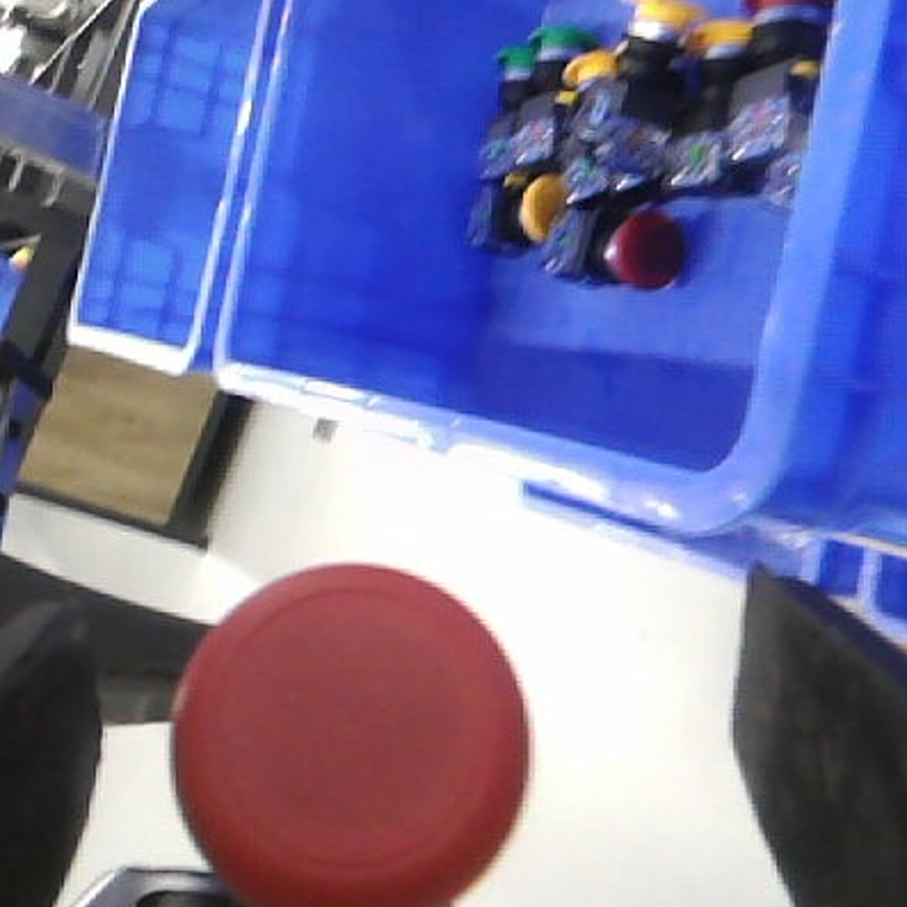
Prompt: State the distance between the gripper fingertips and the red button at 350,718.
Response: Around 0.3 inches, I'd say.

